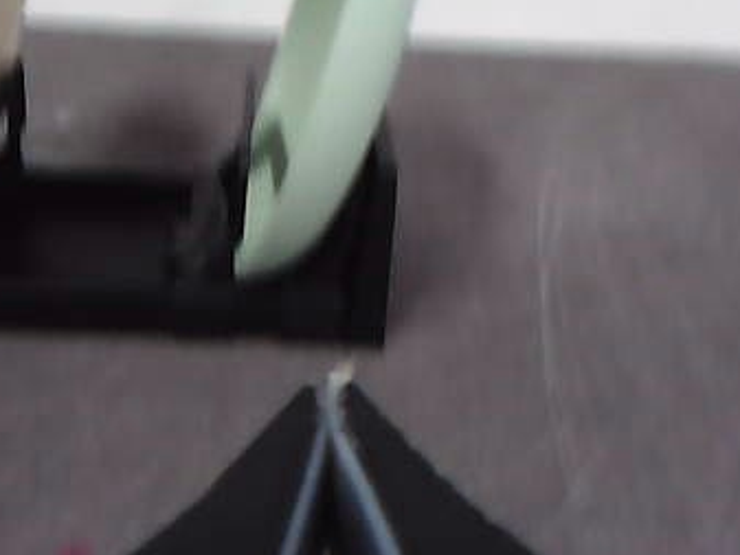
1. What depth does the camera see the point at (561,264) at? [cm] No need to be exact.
47 cm.
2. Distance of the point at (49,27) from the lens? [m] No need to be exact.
0.72 m.
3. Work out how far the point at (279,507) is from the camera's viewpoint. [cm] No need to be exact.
10 cm.
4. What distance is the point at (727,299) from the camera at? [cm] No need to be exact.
46 cm.
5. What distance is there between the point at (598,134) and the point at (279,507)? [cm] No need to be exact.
56 cm.
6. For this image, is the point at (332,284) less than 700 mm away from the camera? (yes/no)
Yes.
